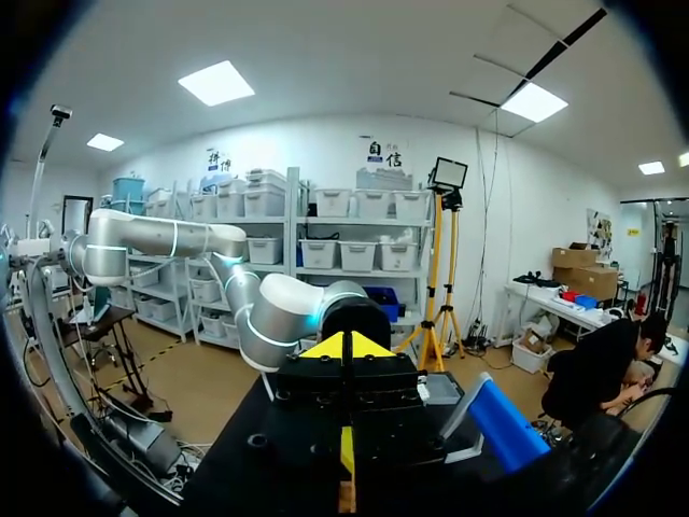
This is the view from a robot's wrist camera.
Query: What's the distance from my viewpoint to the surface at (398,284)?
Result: Along the camera's viewing axis, the surface at (398,284) is 2.35 m out.
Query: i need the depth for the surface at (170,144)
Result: Seen from the camera, the surface at (170,144) lies at a depth of 2.38 m.
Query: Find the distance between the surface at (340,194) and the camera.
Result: The depth of the surface at (340,194) is 1.77 m.
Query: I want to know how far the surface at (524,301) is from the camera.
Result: The surface at (524,301) is at a depth of 2.12 m.
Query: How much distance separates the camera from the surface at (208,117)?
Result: The surface at (208,117) lies at roughly 2.01 m from the camera.
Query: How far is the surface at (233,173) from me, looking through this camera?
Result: Relative to the camera, the surface at (233,173) sits at a depth of 2.35 m.
